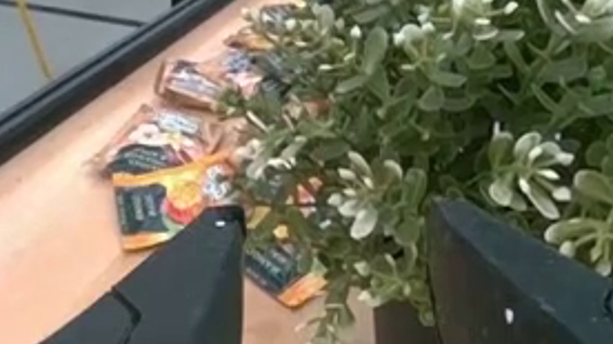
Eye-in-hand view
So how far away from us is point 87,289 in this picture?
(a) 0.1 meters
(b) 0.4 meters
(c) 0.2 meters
b
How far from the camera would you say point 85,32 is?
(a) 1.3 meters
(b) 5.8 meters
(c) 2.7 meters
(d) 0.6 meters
c
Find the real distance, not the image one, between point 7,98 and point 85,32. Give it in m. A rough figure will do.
0.6 meters
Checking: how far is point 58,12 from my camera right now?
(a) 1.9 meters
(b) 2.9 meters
b
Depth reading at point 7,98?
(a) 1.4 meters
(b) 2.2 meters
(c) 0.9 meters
b
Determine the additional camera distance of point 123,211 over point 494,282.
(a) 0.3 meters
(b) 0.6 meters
a
